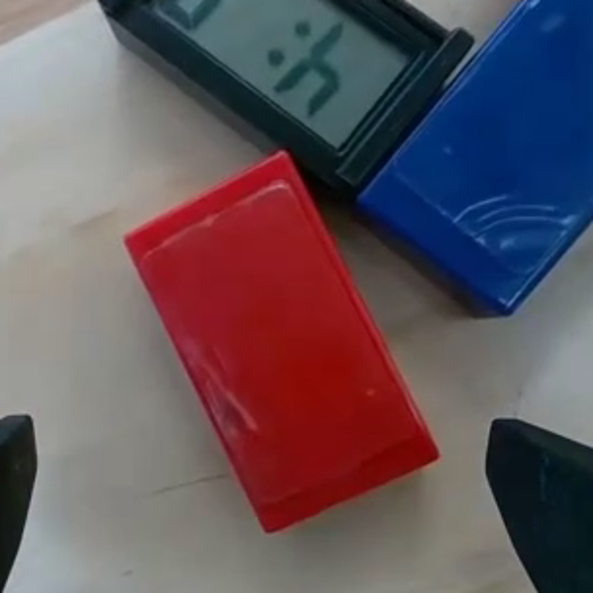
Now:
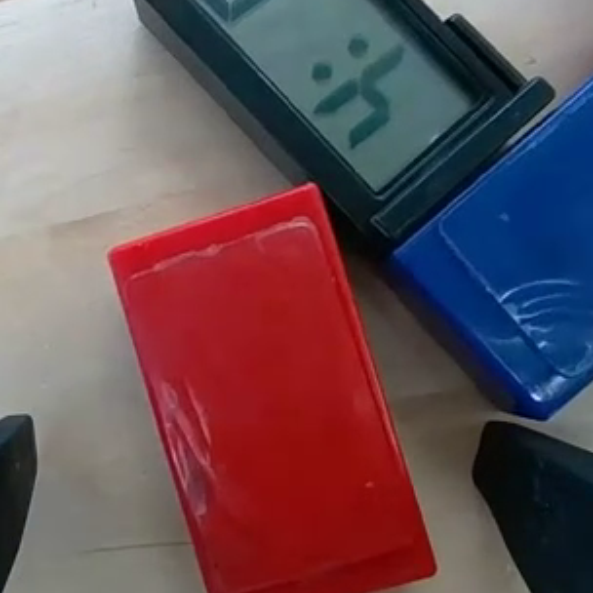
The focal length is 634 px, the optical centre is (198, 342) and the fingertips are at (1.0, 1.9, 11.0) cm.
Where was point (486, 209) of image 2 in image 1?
[431, 147]
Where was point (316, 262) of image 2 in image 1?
[296, 215]
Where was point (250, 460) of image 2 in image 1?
[267, 388]
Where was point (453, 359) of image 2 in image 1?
[426, 278]
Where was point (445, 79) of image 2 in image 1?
[381, 43]
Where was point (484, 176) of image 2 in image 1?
[426, 119]
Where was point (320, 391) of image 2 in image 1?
[316, 321]
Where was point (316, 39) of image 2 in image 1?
[267, 30]
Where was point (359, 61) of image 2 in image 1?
[306, 42]
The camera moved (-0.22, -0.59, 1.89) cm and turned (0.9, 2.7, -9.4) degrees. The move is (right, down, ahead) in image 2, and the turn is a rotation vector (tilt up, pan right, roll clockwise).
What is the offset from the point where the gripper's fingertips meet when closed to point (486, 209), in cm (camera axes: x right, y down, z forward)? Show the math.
In image 1: (431, 147)
Lens distortion: small
Without the rotation = (431, 147) rotated by (-0.9, -2.7, 9.4) degrees = (424, 198)
Shift in x = 424 − 486 = -62 px
Pixels from centre = 424 − 198 = 226 px
Depth = (focal length × move right − pixels from centre × move ahead) ÷ shift = (634 × (-0.22) − 226 × 1.89) ÷ (-62) = (-139.48 − 427.14) ÷ (-62) = -566.62 ÷ (-62) = 9.1 cm
Right of the camera = (x − centre x) × depth ÷ focal length = (486 − 198) × 9.1 ÷ 634 = 4.1 cm
Down from the camera = (y − centre y) × depth ÷ focal length = (209 − 342) × 9.1 ÷ 634 = -1.9 cm
From the fingertips = (right, down, depth) − fingertips = (4.1, -1.9, 9.1) − (1.0, 1.9, 11.0) = (3.1, -3.8, -1.9) cm
Would the fingertips close on that exact spot? no
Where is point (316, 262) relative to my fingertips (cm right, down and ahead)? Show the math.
In image 1: (296, 215)
Lens distortion: small
Without the rotation = (296, 215) rotated by (-0.9, -2.7, 9.4) degrees = (284, 241)
Shift in x = 284 − 316 = -32 px
Pixels from centre = 284 − 198 = 86 px
Depth = (focal length × move right − pixels from centre × move ahead) ÷ shift = (634 × (-0.22) − 86 × 1.89) ÷ (-32) = (-139.48 − 162.54) ÷ (-32) = -302.02 ÷ (-32) = 9.4 cm
Right of the camera = (x − centre x) × depth ÷ focal length = (316 − 198) × 9.4 ÷ 634 = 1.7 cm
Down from the camera = (y − centre y) × depth ÷ focal length = (262 − 342) × 9.4 ÷ 634 = -1.2 cm
From the fingertips = (right, down, depth) − fingertips = (1.7, -1.2, 9.4) − (1.0, 1.9, 11.0) = (0.7, -3.1, -1.6) cm
Would the fingertips close on that exact spot? no
